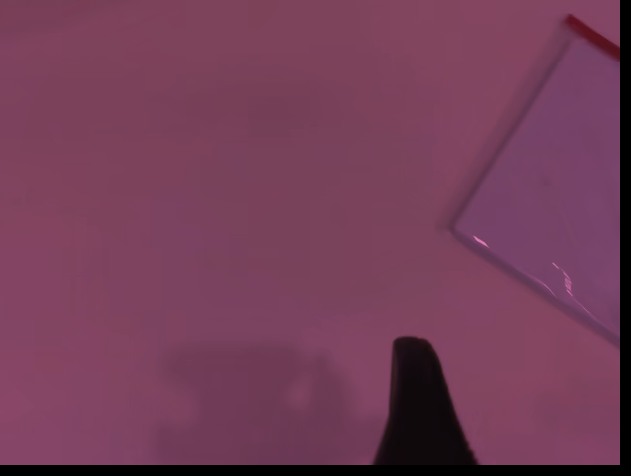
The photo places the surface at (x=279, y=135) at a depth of 487 millimeters.
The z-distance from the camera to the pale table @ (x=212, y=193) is 472 millimeters.
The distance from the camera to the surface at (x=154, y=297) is 451 millimeters.
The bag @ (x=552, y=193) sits 493 millimeters from the camera.
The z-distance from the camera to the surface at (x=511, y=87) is 511 millimeters.
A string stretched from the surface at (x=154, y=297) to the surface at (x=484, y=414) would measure 264 millimeters.
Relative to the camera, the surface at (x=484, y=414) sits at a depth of 450 millimeters.
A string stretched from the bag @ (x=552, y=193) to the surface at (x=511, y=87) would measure 98 millimeters.
